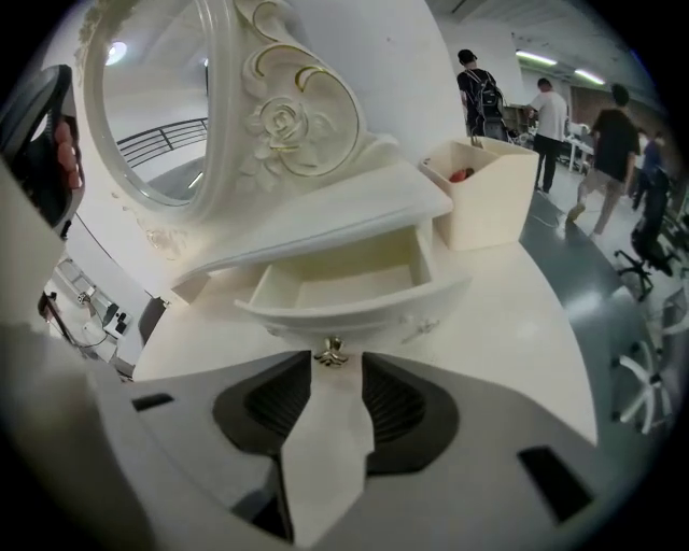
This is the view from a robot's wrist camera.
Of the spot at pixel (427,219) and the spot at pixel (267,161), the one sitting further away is the spot at pixel (267,161).
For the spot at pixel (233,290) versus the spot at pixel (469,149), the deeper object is the spot at pixel (233,290).
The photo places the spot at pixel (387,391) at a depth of 8 cm.
